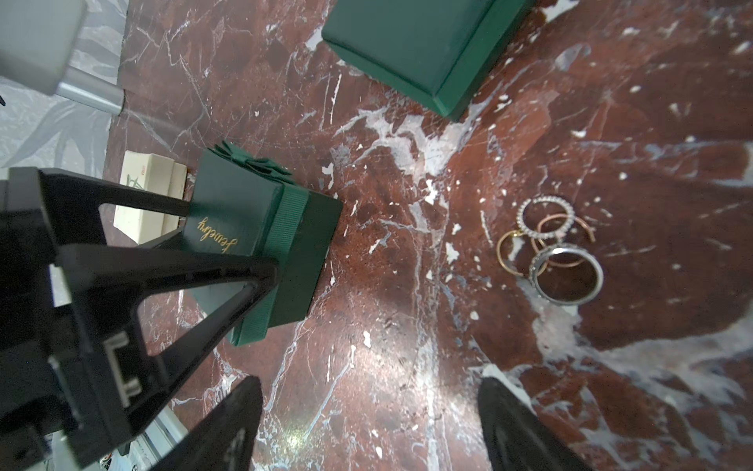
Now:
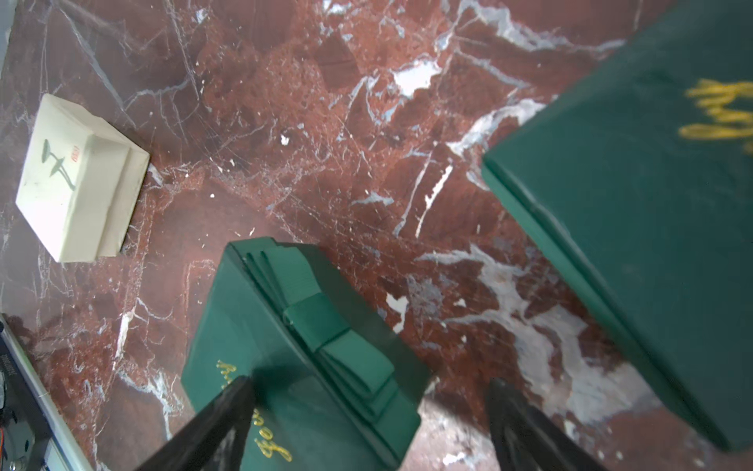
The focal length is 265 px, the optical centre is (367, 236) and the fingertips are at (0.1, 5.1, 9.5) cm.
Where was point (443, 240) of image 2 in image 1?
[344, 116]
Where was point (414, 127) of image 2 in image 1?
[319, 64]
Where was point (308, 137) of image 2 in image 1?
[268, 104]
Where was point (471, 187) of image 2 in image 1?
[353, 78]
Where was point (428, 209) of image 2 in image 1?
[334, 104]
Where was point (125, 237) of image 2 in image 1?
[178, 221]
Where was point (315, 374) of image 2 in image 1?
[243, 170]
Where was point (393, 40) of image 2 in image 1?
[302, 26]
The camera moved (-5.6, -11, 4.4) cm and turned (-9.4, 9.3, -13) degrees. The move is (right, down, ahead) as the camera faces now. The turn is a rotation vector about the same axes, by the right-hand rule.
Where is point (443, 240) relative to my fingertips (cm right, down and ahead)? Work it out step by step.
Same point in image 1: (344, 116)
Lens distortion: small
Without the rotation = (344, 116) rotated by (9.4, -9.3, 13) degrees = (332, 48)
Shift in y = 48 - 240 = -192 px
Pixels from centre = 48 - 236 = -188 px
Depth = (focal length * move down - pixels from centre * move ahead) / shift = (265 * (-11) - (-188) * 4.4) / (-192) = (-2915 - (-827.2)) / (-192) = -2087.8 / (-192) = 10.9 cm
Right of the camera = (x - centre x) * depth / focal length = (443 - 367) * 10.9 / 265 = 3.1 cm
Down from the camera = (y - centre y) * depth / focal length = (240 - 236) * 10.9 / 265 = 0.2 cm
From the fingertips = (right, down, depth) - fingertips = (3.1, 0.2, 10.9) - (0.1, 5.1, 9.5) = (3.0, -4.9, 1.4) cm
Is that point where the fingertips would close? no
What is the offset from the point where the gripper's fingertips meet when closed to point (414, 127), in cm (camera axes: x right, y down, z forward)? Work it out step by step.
Same point in image 1: (319, 64)
Lens distortion: small, but non-square pixels can throw off triangulation
Estimated depth ≈ 12.5 cm
Right of the camera ≈ 2.2 cm
Down from the camera ≈ -4.8 cm
From the fingertips = (right, down, depth) - fingertips = (2.2, -4.8, 12.5) - (0.1, 5.1, 9.5) = (2.1, -9.9, 3.0) cm
Is that point where the fingertips would close? no
